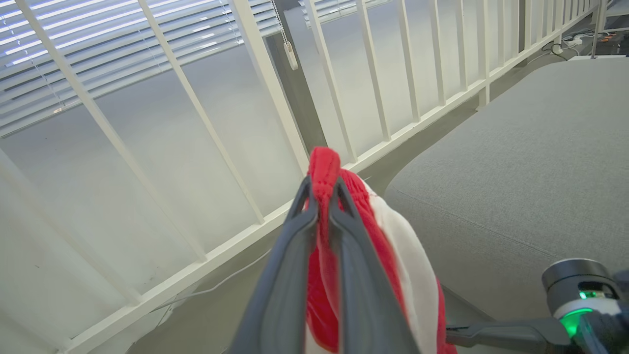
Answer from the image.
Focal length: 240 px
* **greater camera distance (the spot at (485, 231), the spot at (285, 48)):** The spot at (285, 48).
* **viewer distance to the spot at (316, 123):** 101.4 cm.
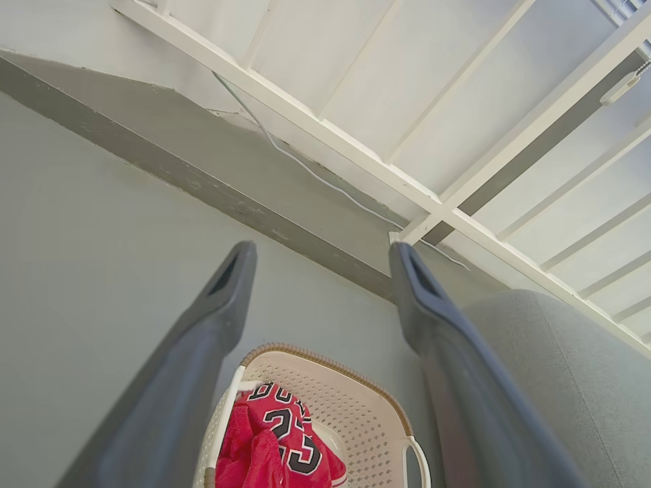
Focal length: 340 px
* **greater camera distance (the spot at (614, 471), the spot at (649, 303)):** The spot at (649, 303).
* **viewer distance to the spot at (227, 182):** 72.0 cm.
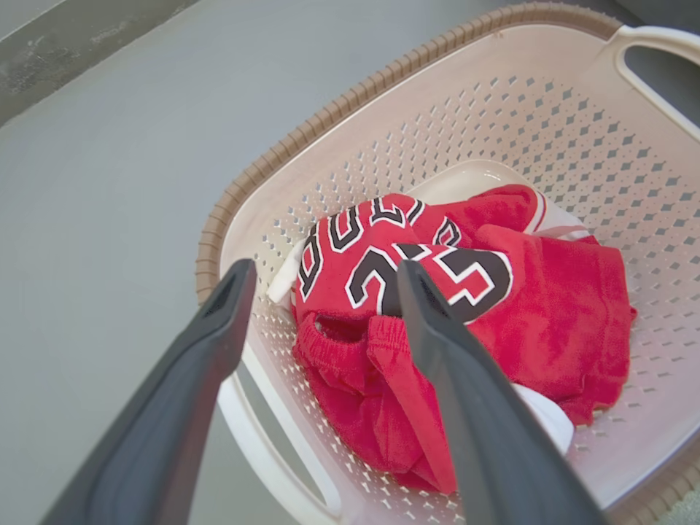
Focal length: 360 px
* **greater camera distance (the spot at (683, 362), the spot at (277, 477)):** The spot at (683, 362).
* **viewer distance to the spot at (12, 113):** 36.2 cm.
